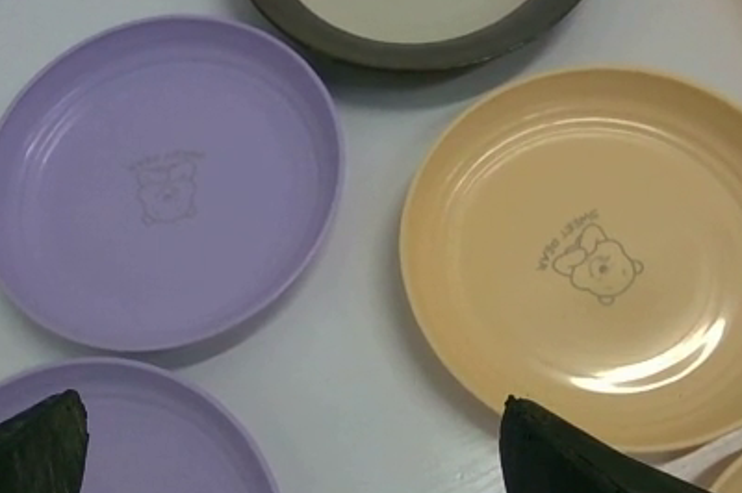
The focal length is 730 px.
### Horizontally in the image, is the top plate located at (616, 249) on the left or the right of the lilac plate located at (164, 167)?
right

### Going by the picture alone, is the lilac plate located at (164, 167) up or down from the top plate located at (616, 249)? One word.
up

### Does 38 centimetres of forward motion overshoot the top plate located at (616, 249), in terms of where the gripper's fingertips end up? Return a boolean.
true

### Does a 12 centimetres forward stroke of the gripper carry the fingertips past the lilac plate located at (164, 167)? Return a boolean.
false

